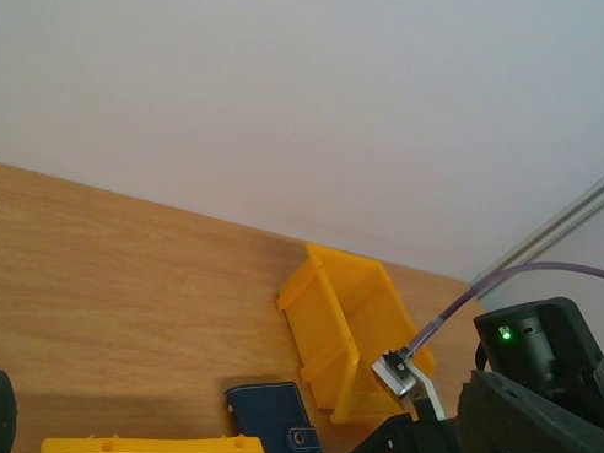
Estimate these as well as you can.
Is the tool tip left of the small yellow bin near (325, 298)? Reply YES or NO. YES
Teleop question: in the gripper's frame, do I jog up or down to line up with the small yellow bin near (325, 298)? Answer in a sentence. Go down.
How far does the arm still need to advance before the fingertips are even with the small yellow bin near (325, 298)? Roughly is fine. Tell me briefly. 333 mm or so.
